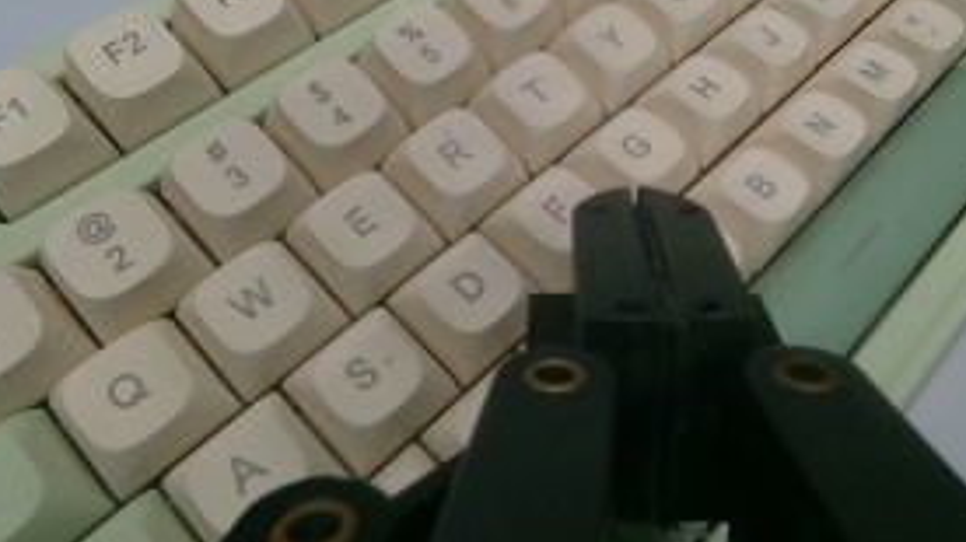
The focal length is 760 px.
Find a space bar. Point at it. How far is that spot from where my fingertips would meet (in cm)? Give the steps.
Where the fingertips would meet: pixel (618, 260), depth ~ 11.4 cm
Space bar: pixel (838, 274), depth ~ 12.0 cm
Ahead = object depth - fingertip depth = 12.0 - 11.4 = 0.6 cm
Right of the fingertips ~ 3.5 cm
Down from the fingertips ~ 0.3 cm
Total distance = sqrt(ahead**2 + right**2 + down**2) = sqrt(0.6**2 + 3.5**2 + 0.3**2) = 3.6 cm
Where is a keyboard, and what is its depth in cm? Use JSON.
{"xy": [792, 5], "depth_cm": 15.0}
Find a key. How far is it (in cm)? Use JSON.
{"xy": [19, 131], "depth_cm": 11.1}
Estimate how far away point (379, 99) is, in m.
0.12
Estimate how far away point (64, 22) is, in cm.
17.1
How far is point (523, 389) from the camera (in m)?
0.07
